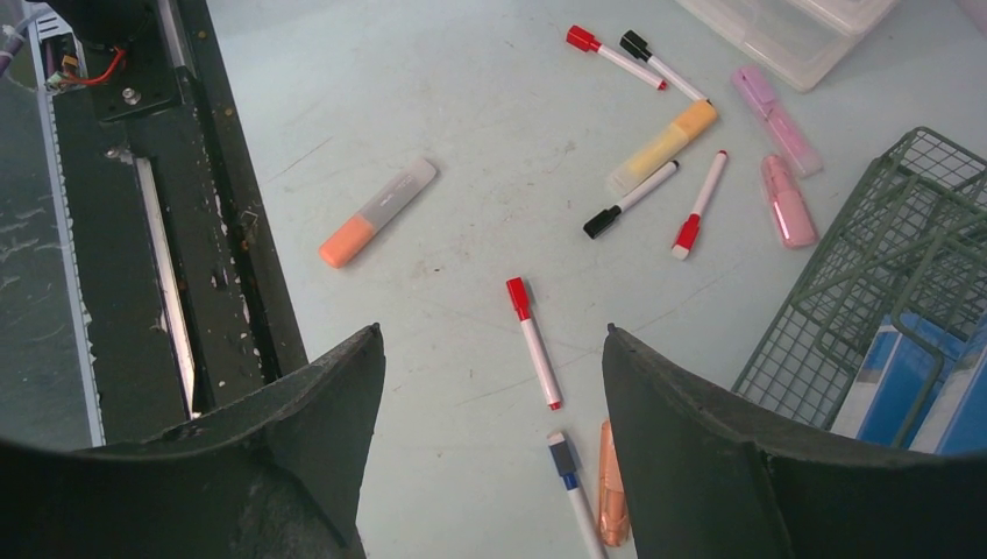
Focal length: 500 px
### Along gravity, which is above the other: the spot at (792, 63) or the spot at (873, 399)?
The spot at (873, 399)

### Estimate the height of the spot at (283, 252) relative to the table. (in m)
0.000 m

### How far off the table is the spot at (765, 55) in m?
0.016 m

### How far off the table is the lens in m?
0.390 m

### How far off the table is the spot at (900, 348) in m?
0.115 m

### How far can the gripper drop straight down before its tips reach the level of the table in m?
0.242 m

